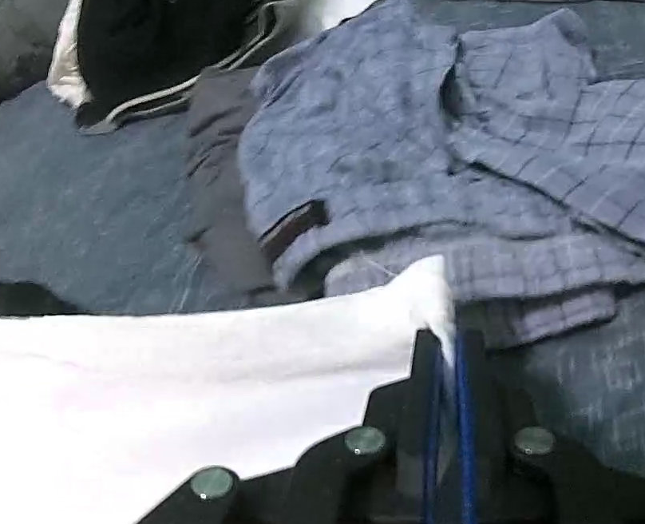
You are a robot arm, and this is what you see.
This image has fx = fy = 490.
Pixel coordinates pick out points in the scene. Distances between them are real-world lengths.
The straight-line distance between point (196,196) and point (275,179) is 0.087m.
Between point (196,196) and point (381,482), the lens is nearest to point (381,482).
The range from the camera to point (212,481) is 0.077m.
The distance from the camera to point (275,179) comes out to 0.200m.
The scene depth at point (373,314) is 0.156m.
